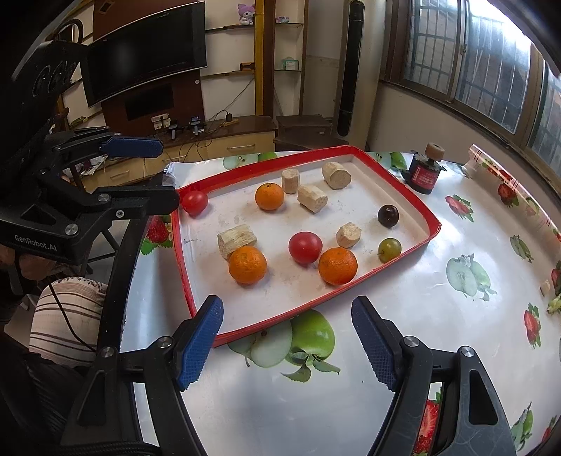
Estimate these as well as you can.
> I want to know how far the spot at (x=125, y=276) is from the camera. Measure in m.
About 0.197 metres from the camera.
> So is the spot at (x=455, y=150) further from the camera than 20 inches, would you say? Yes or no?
Yes.
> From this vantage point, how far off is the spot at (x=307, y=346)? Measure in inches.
I'd say 6.6 inches.
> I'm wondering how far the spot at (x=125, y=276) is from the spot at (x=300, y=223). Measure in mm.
They're about 219 millimetres apart.
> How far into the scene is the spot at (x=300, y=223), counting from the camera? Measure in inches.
Approximately 10.1 inches.
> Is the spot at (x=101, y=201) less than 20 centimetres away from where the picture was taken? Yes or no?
Yes.
